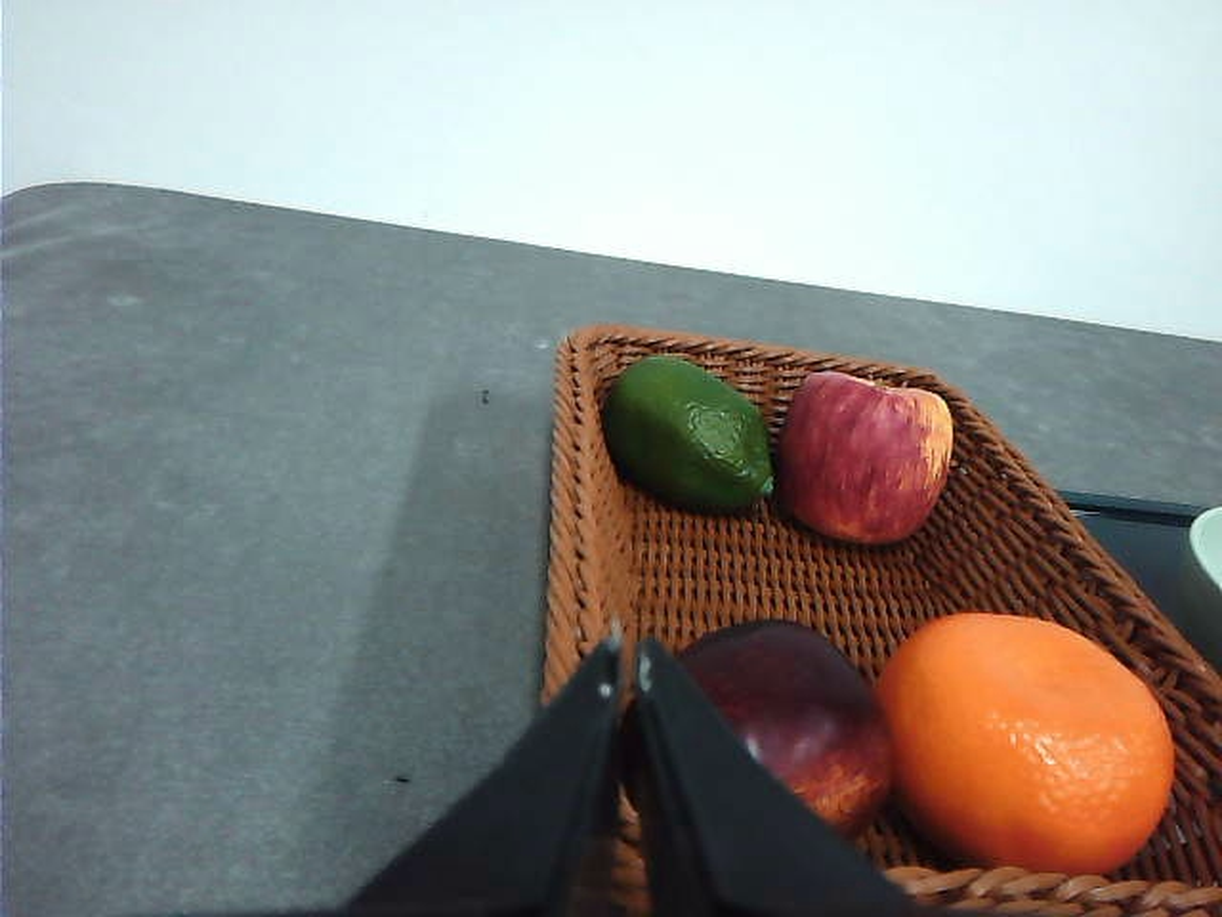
Pick farther or closer: relative to the camera, which way must the green avocado move to reach the dark red fruit at [795, 711]?
1: closer 2: farther

1

At a 2.8 cm opening, is the green avocado narrow enough for the gripper fingers?
1: Yes 2: No

2

i need to know: does the red apple go farther from the camera or closer to the camera when it's moved to the dark red fruit at [795, 711]?
1: farther 2: closer

2

Does the red apple need to be pushed right or left to be horizontally centred in the photo?
1: left 2: right

1

Taking the red apple as the starting point, is the dark red fruit at [795, 711] up or down in the frame?
1: up 2: down

2

Considering only horizontal position, should the dark red fruit at [795, 711] be moved right or left to be centred in the frame?
1: right 2: left

2

